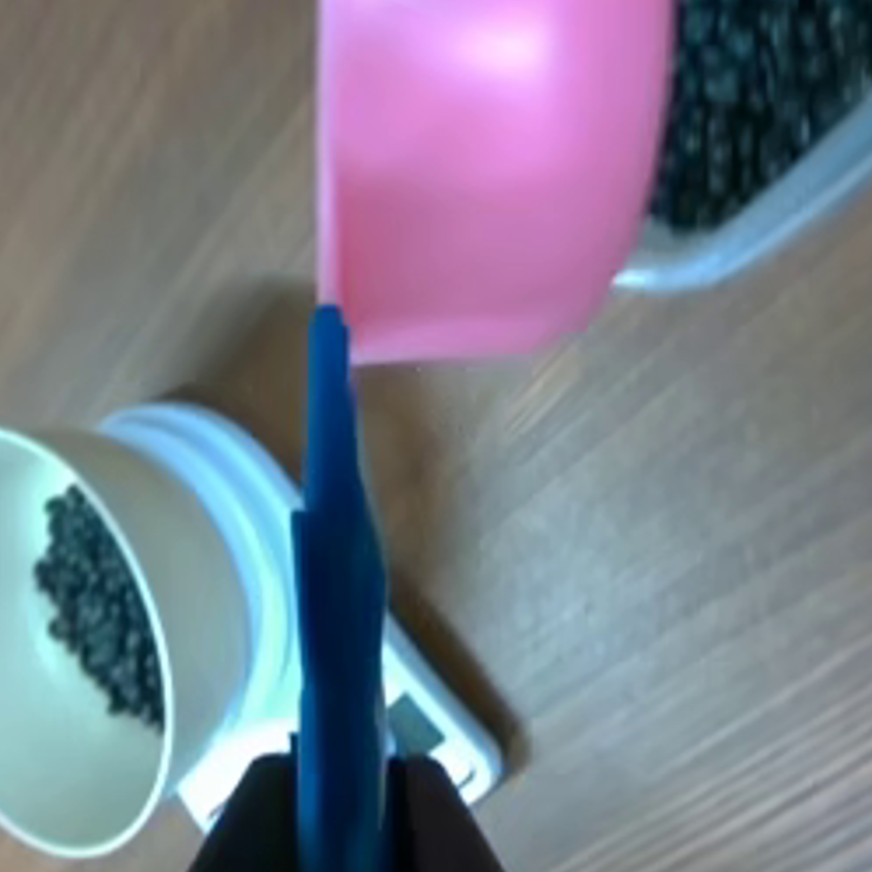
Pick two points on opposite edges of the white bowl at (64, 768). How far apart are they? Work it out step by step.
Physical size ~ 16.6 cm
Edge pixels: (68, 432), (68, 856)
Apparent size = 856 - 432 = 424 px
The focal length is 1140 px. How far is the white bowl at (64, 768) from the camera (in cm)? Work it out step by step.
Distance from the camera = focal length * physical size / apparent size = 1140 * 16.6 / 424 = 44.6 cm
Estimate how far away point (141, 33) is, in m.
0.475
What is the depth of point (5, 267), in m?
0.556
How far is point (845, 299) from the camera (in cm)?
32.9
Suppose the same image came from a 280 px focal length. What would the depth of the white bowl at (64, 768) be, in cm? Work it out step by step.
Distance from the camera = focal length * physical size / apparent size = 280 * 16.6 / 424 = 11.0 cm
